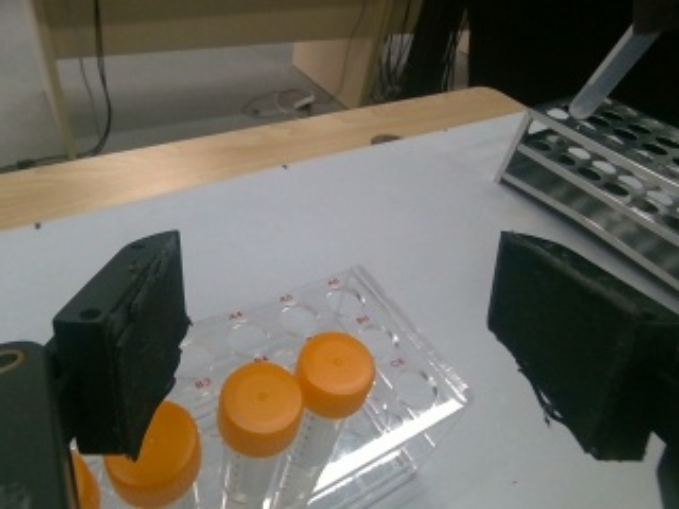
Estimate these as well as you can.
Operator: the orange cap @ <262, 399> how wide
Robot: It's about 19 millimetres across.
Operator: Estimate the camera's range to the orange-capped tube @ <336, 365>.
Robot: 121 millimetres or so.
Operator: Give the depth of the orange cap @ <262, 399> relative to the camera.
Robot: The camera is 111 millimetres from the orange cap @ <262, 399>.
